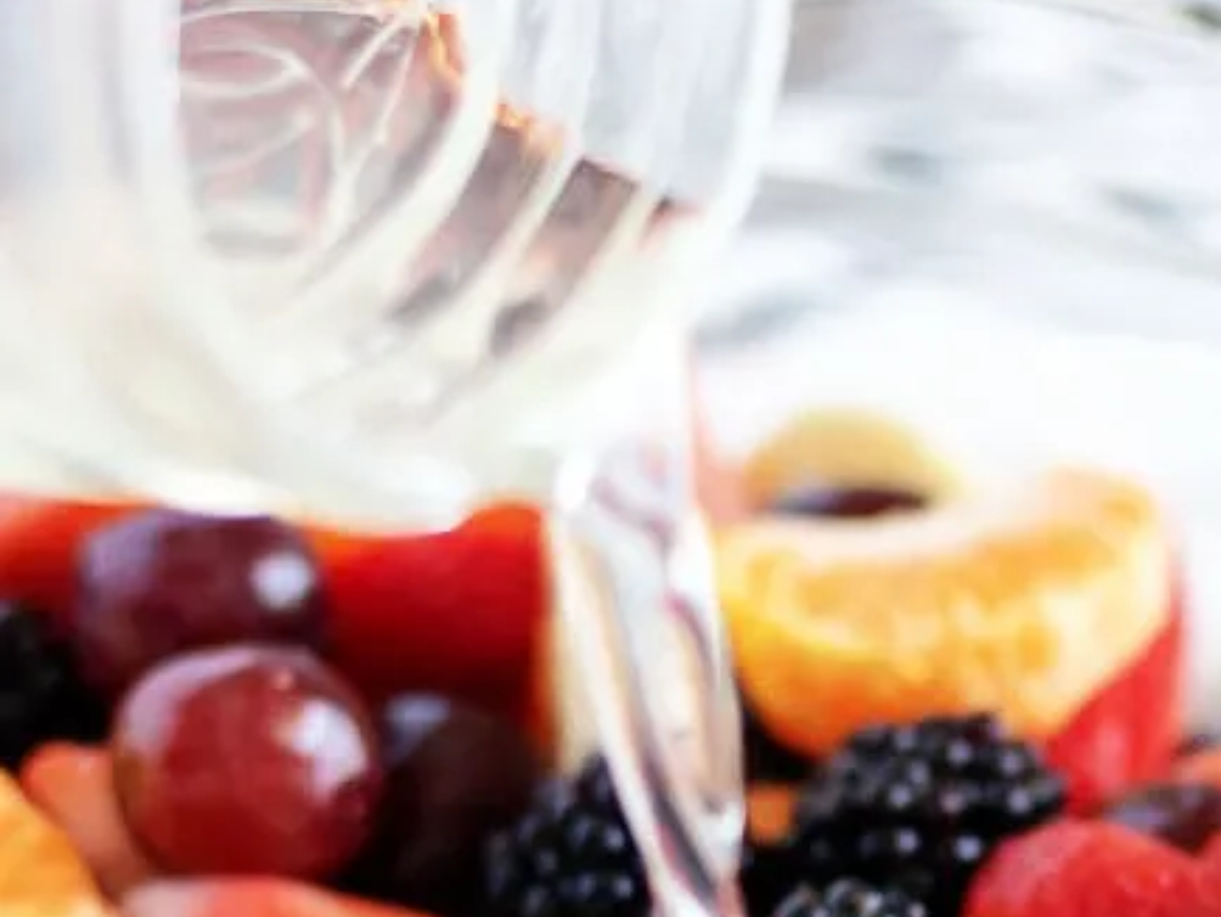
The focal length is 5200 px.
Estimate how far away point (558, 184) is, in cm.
35.4
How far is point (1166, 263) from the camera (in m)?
0.48
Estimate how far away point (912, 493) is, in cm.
49.5
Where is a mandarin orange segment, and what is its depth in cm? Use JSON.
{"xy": [941, 608], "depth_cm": 46.4}
